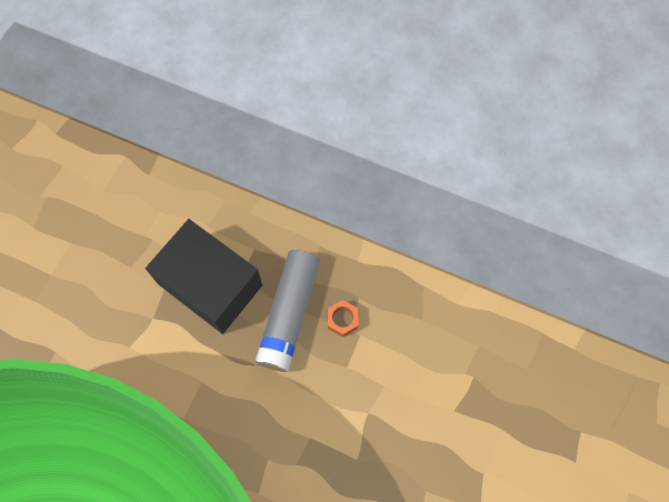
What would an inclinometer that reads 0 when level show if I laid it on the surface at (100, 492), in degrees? Approx. 33 degrees
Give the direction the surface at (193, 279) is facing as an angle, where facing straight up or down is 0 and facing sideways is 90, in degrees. Approx. 0 degrees
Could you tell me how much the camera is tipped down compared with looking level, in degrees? Approx. 71 degrees
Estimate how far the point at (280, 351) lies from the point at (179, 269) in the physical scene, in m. Approx. 0.053 metres
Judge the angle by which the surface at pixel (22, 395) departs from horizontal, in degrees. Approx. 67 degrees
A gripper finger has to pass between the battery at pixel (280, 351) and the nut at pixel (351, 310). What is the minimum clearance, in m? Approx. 0.009 metres
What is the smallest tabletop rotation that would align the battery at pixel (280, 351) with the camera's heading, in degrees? Approx. 12 degrees
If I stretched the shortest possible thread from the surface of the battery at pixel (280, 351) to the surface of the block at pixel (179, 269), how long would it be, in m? Approx. 0.008 metres
